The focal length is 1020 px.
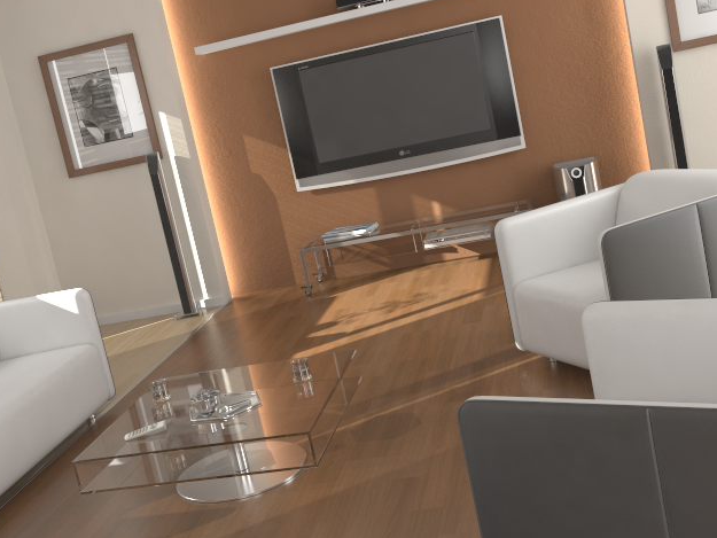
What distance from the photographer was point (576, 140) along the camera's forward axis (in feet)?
22.4

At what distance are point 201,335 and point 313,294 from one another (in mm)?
897

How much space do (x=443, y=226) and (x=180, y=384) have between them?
2787 mm

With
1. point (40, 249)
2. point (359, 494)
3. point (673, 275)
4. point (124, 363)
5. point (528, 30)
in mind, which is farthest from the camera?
point (40, 249)

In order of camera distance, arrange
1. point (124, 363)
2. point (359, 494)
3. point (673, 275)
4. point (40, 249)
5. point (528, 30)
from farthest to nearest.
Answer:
point (40, 249)
point (528, 30)
point (124, 363)
point (673, 275)
point (359, 494)

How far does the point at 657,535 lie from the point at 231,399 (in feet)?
6.88

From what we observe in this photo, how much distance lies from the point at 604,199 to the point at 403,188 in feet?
8.33

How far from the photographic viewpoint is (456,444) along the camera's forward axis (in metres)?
3.87

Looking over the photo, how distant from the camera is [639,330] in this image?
2850 millimetres

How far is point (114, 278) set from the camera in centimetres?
735

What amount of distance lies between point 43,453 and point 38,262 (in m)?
3.00

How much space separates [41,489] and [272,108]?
11.7 ft

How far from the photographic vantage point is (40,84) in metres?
7.10

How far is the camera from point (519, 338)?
4591mm

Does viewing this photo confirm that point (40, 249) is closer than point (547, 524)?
No

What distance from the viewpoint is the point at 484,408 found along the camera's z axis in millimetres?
2354

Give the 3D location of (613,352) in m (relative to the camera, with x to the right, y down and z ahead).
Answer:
(0.71, 0.23, 2.91)

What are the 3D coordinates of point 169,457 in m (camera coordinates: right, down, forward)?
(-0.72, 0.71, 3.83)

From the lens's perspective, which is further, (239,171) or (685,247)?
(239,171)

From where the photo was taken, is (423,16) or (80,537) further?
(423,16)

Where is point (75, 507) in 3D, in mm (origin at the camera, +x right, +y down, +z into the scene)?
(-1128, 950, 4011)

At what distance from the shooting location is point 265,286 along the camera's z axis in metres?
7.43

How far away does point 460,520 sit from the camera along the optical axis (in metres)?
3.26
